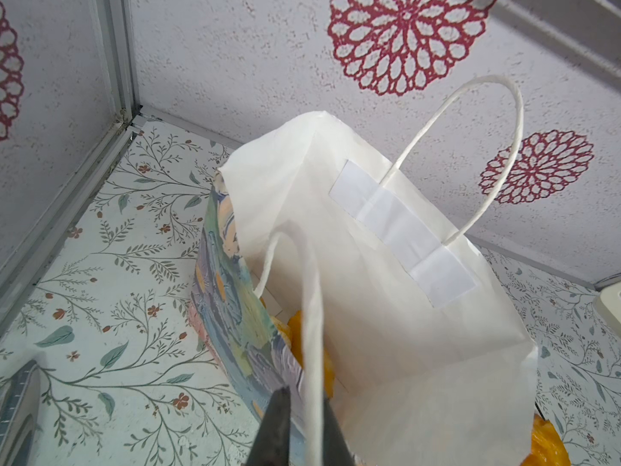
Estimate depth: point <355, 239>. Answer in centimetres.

about 24.7 cm

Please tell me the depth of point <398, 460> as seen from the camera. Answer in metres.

about 0.199 m

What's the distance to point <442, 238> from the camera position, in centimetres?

about 20.6 cm

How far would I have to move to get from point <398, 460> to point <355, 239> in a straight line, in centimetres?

about 15.2 cm

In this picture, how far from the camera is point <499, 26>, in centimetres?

about 39.1 cm

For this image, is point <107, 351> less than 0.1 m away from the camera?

nope

